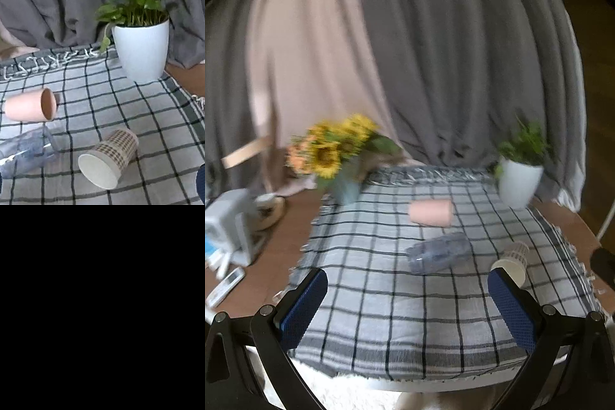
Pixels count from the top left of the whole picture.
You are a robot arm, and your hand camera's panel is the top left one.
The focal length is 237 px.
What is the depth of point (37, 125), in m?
0.515
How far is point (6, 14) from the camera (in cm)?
66.8
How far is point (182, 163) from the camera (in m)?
0.375
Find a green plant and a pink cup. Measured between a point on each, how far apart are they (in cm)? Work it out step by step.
Green plant: at (139, 4), depth: about 45.9 cm
Pink cup: at (31, 110), depth: about 49.0 cm
Offset in the image plane: about 31.7 cm
Depth offset = 49.0 - 45.9 = 3.1 cm
Distance = sqrt(offset in the image plane^2 + depth offset^2) = sqrt(31.7^2 + 3.1^2) = 31.9 cm
